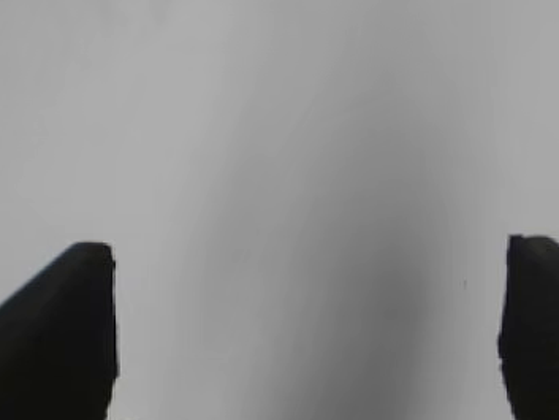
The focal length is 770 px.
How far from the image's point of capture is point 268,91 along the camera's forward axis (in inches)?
15.25

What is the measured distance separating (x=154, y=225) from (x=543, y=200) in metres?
0.19

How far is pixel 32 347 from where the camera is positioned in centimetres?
9.1

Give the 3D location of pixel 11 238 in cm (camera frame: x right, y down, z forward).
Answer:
(-12.2, 1.2, 36.7)

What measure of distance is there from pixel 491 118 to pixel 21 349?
337mm

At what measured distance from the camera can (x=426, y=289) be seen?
1.224 ft

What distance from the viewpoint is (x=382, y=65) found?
0.39 m

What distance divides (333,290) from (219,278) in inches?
2.12

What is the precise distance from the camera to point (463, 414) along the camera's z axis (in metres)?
0.36

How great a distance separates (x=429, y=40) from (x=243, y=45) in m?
0.10

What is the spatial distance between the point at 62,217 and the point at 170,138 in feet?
0.20

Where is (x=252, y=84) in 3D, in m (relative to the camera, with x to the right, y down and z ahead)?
(-0.014, -0.063, 0.387)

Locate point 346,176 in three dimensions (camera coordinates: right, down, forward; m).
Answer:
(0.033, -0.016, 0.381)

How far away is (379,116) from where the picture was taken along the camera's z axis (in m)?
0.39

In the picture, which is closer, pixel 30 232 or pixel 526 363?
pixel 526 363

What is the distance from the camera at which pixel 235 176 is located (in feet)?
1.24

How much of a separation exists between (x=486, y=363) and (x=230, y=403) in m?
0.12

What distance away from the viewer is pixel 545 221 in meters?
0.38

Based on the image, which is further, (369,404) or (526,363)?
(369,404)

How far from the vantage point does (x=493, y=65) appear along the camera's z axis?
39.7cm

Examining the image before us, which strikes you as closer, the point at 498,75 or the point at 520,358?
the point at 520,358
